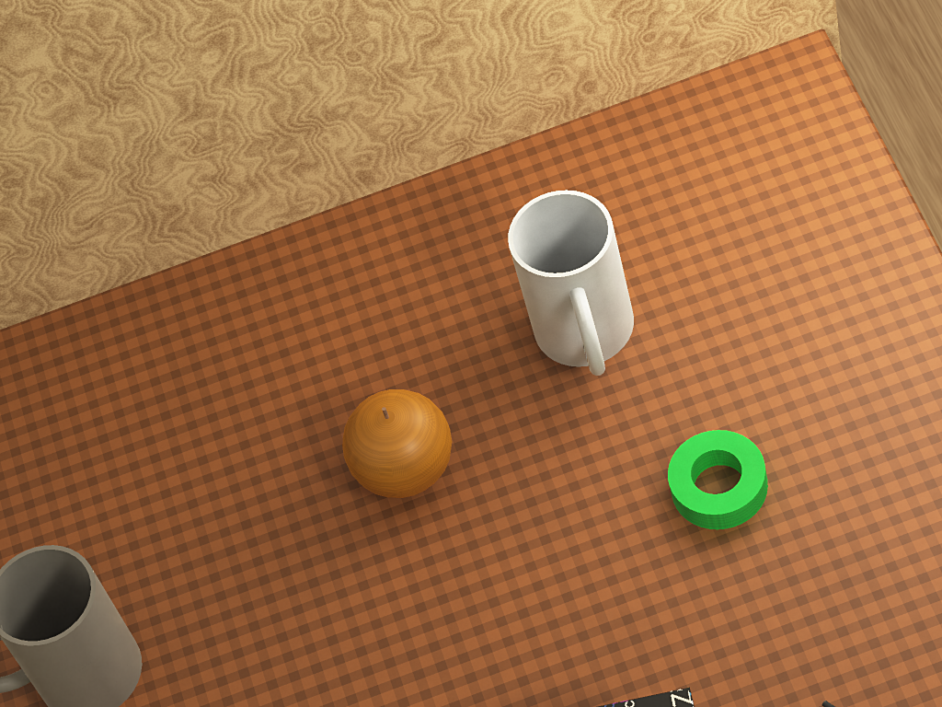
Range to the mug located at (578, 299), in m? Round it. 1.7
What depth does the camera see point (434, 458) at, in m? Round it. 1.8
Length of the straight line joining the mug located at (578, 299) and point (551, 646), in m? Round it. 0.2
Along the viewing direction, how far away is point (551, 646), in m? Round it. 1.7
